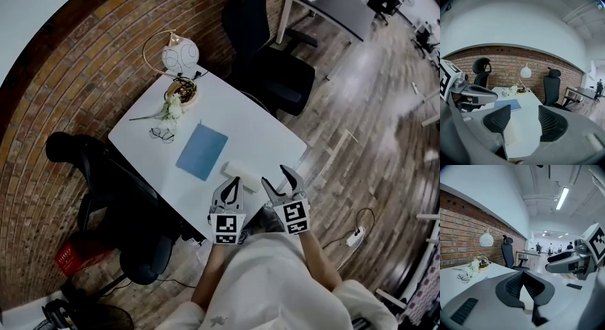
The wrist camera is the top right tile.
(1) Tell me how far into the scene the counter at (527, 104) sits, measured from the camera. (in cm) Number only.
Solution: 43
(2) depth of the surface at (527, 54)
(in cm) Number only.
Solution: 78
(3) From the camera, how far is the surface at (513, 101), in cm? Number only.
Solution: 45
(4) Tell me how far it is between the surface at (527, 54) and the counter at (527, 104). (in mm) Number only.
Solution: 785
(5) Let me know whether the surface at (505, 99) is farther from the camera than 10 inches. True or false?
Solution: True.
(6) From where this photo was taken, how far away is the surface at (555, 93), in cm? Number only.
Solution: 80
